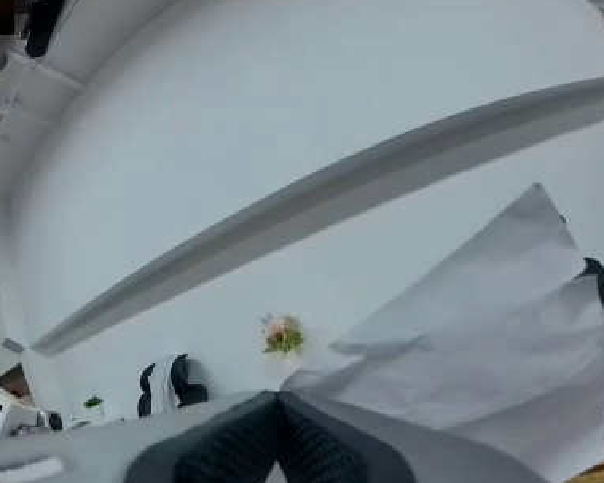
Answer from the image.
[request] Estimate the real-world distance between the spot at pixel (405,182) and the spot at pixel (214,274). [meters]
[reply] Approximately 0.91 meters
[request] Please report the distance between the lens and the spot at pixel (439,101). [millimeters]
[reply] Approximately 765 millimeters
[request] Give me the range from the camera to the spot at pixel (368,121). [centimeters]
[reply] Approximately 81 centimeters
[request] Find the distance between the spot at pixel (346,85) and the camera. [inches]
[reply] Approximately 33 inches
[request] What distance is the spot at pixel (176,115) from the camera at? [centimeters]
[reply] Approximately 101 centimeters
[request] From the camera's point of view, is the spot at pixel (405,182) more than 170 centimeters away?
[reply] No
